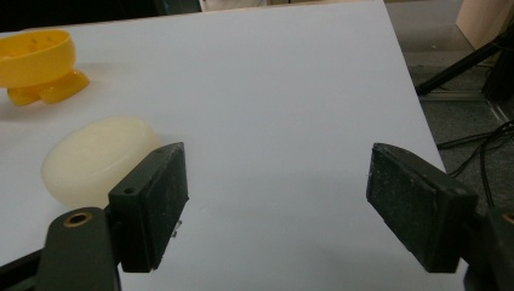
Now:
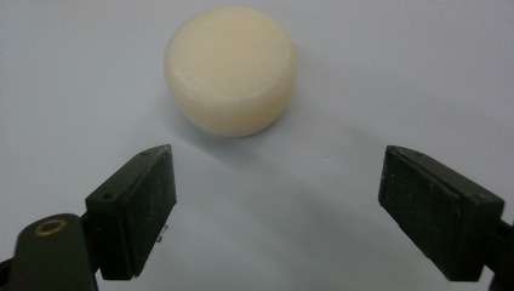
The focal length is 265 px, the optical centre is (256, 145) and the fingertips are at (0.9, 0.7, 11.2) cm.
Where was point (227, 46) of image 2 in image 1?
[93, 142]
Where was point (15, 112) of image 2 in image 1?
out of view
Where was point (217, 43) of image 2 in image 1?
[85, 142]
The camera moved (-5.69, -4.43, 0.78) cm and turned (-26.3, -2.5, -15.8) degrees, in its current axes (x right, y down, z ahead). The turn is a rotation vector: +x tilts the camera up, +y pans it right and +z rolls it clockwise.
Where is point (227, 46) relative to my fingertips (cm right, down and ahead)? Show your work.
In image 1: (93, 142)
Lens distortion: small
With the camera's turn undone = (93, 142) rotated by (26.3, 2.5, 15.8) degrees = (110, -39)
Shift in x = 110 − 227 = -117 px
Pixels from centre = 110 − 256 = -146 px
Depth = (focal length × move right − pixels from centre × move ahead) / shift = (265 × (-5.69) − (-146) × 0.78) / (-117) = (-1507.85 − (-113.88)) / (-117) = -1393.97 / (-117) = 11.9 cm
Right of the camera = (x − centre x) × depth / focal length = (227 − 256) × 11.9 / 265 = -1.3 cm
Down from the camera = (y − centre y) × depth / focal length = (46 − 145) × 11.9 / 265 = -4.4 cm
From the fingertips = (right, down, depth) − fingertips = (-1.3, -4.4, 11.9) − (0.9, 0.7, 11.2) = (-2.2, -5.1, 0.7) cm
Between the fingers? no
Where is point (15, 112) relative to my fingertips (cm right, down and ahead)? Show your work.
In image 1: out of view, so can't triangulate
Depth ≈ 15.7 cm
Right of the camera ≈ -14.5 cm
Down from the camera ≈ -2.0 cm
From the fingertips = (right, down, depth) − fingertips = (-14.5, -2.0, 15.7) − (0.9, 0.7, 11.2) = (-15.4, -2.7, 4.5) cm
Between the fingers? no
